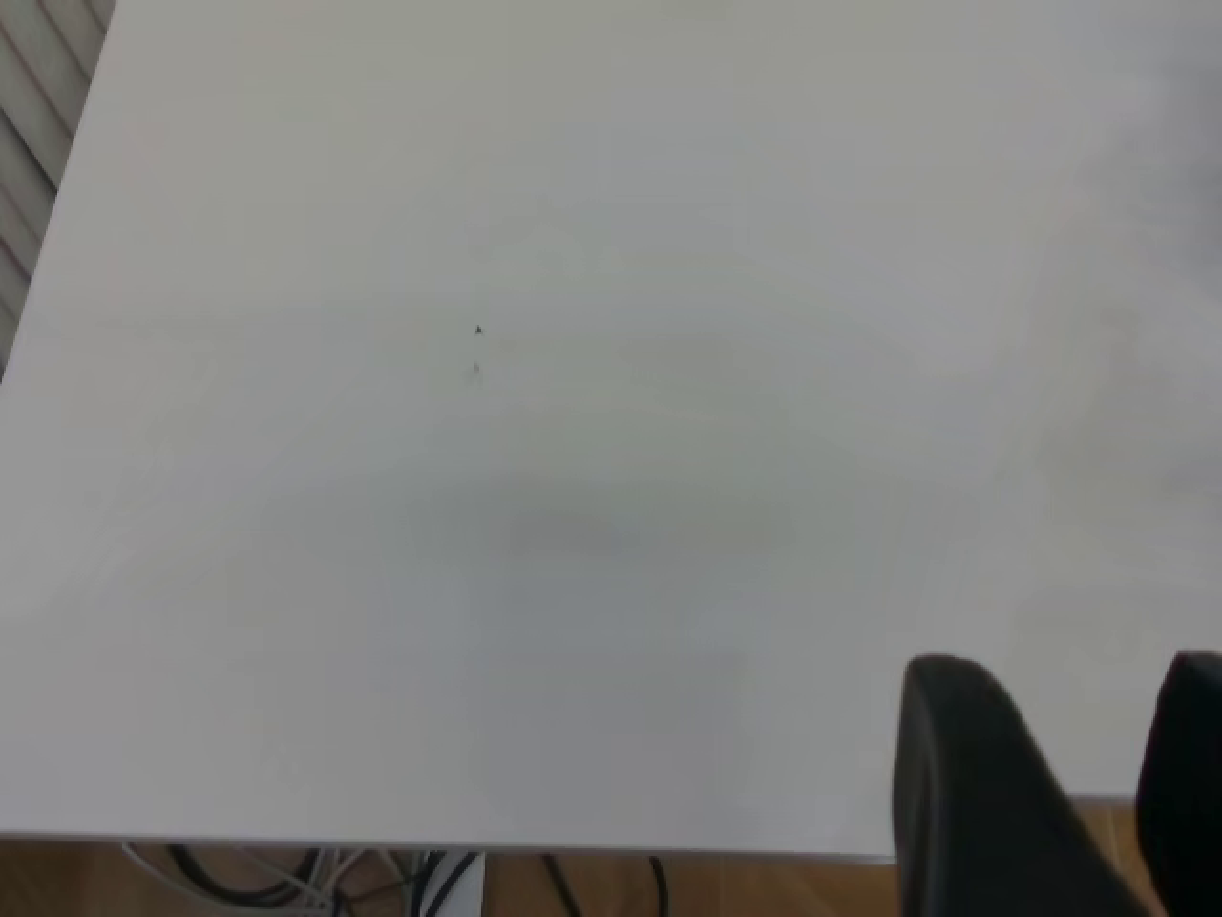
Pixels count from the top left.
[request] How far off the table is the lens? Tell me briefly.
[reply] The camera is 47.3 centimetres above the table.
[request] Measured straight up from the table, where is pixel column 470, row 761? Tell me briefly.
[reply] Measured up from the table, pixel column 470, row 761 is at 0.0 centimetres.
